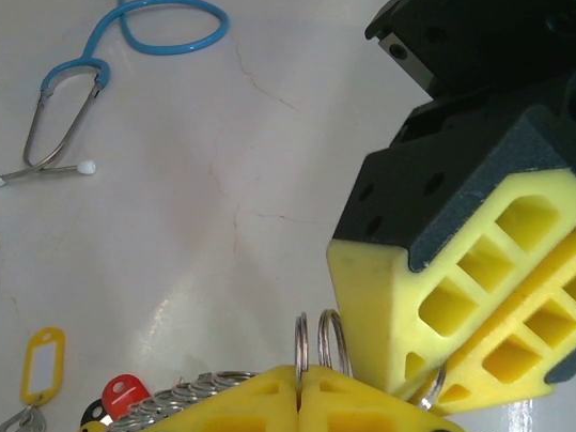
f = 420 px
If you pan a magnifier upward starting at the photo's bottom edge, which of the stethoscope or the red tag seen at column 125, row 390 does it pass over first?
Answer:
the red tag
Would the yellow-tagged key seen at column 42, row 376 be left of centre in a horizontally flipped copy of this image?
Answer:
no
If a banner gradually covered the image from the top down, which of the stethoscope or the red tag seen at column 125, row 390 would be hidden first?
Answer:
the stethoscope
